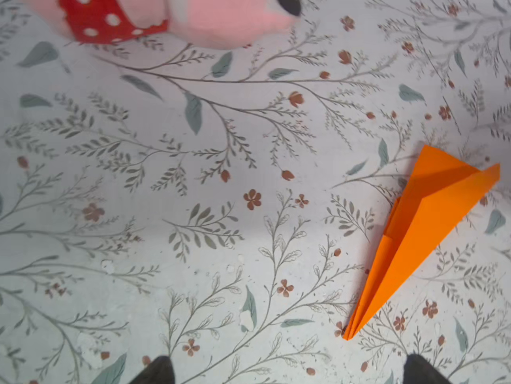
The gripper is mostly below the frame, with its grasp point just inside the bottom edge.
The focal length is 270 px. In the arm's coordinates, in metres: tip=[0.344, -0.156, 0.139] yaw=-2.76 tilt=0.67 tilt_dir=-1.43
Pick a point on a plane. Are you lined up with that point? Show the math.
Plane: pixel (419, 234)
Where the gripper would land, going straight down: (259, 313)
Gap right in the image ≈ 0.135 m
Gap up in the image ≈ 0.061 m
Image right, in the arm's axes = (cos(yaw), sin(yaw)) = (cos(-2.76), sin(-2.76)) = (-0.928, -0.372)
Image up, in the arm's axes = (-sin(yaw), cos(yaw)) = (0.372, -0.928)
Move = gap right × image right + gap up × image up = 0.135 × (-0.928, -0.372) + 0.061 × (0.372, -0.928) = (-0.103, -0.107) m
Target = tip + move = (0.344, -0.156) + (-0.103, -0.107) = (0.241, -0.263) m
Length of the move = √((-0.103)² + (-0.107)²) = 0.149 m
Lined up (within 0.02 m)? 0.149 ≥ 0.02, so no
